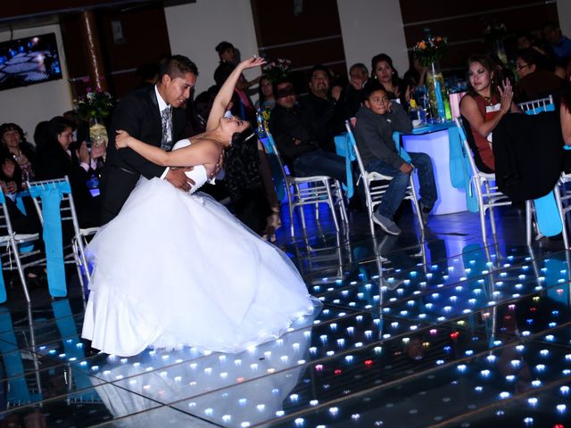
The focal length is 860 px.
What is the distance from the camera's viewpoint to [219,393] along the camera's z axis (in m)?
3.42

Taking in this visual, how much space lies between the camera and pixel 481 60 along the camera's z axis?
5.91m

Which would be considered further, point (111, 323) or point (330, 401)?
point (111, 323)

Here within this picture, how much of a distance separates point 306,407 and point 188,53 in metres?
8.99

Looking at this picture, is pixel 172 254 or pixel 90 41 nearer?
pixel 172 254

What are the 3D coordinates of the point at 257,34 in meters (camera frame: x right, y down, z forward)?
(-0.38, -2.44, 11.69)

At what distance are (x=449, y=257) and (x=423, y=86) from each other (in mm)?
3166

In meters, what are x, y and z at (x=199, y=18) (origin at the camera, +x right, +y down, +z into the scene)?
(-1.15, -2.62, 11.54)

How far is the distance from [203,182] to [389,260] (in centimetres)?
166

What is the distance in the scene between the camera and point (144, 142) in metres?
4.48

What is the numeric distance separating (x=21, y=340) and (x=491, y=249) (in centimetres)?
289

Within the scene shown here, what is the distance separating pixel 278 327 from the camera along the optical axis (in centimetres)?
421

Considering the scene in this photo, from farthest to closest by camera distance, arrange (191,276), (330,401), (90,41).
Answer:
(90,41) → (191,276) → (330,401)

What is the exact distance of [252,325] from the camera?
4.16 meters

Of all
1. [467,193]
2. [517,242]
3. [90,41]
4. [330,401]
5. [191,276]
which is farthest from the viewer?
[90,41]

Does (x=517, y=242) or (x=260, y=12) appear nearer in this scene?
(x=517, y=242)

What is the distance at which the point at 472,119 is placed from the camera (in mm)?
5676

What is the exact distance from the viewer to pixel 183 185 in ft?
14.3

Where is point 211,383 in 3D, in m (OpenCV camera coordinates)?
(-0.31, 0.71, 3.58)

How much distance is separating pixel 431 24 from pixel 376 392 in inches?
384

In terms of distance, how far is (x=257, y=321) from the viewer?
165 inches

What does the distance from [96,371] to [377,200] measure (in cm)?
393

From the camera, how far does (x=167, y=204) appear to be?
421 centimetres
